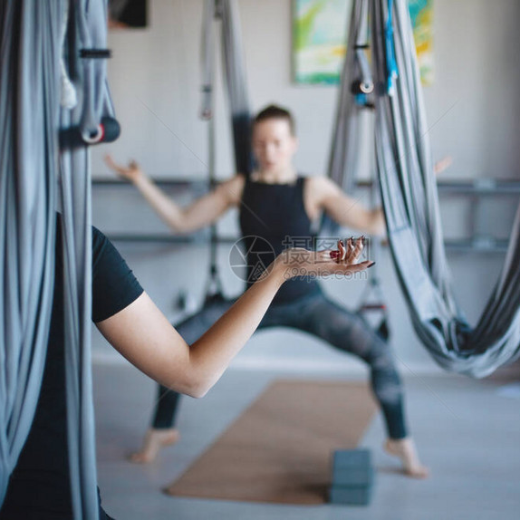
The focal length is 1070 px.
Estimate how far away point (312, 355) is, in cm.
536.9
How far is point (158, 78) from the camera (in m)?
4.938
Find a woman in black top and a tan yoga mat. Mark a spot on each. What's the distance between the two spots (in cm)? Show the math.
Woman in black top: at (302, 296), depth ≈ 379.7 cm
Tan yoga mat: at (282, 444), depth ≈ 420.6 cm
Offset across the image ≈ 60.0 cm
Depth offset = 420.6 - 379.7 = 40.9 cm
Distance = sqrt(offset across the image^2 + depth offset^2) = sqrt(60.0^2 + 40.9^2) = 72.6 cm
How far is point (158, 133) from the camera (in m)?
5.199
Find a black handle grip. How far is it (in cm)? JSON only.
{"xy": [100, 137], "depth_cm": 232.0}
